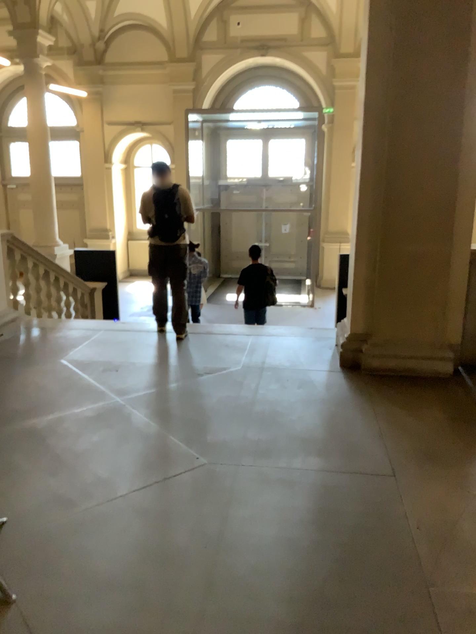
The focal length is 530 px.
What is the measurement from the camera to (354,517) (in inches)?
98.1

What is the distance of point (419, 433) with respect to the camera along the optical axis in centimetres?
333

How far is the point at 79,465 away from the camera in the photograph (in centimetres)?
295

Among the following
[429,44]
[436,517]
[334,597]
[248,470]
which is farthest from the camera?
[429,44]

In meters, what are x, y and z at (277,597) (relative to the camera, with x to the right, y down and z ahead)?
(0.15, 1.09, 2.01)

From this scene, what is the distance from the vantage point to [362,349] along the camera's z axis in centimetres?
452

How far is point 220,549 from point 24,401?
215cm

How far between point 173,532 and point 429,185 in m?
3.17

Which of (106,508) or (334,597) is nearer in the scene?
(334,597)

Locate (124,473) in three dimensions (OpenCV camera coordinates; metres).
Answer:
(-0.61, 0.88, 2.88)

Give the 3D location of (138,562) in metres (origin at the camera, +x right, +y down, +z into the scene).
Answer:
(-0.41, 1.04, 2.19)

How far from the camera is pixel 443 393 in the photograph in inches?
158

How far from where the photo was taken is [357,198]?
437 cm

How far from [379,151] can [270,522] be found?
2.96 meters

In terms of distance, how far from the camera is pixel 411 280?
4.32m

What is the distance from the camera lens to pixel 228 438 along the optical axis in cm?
329

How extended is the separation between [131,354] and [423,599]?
3.43 meters

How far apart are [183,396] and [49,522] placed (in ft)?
5.28

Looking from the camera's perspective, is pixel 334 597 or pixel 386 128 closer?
pixel 334 597

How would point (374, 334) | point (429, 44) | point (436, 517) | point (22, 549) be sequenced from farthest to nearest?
point (374, 334) → point (429, 44) → point (436, 517) → point (22, 549)

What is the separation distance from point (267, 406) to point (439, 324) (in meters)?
1.67

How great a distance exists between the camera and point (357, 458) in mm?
3031

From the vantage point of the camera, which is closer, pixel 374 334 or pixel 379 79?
pixel 379 79
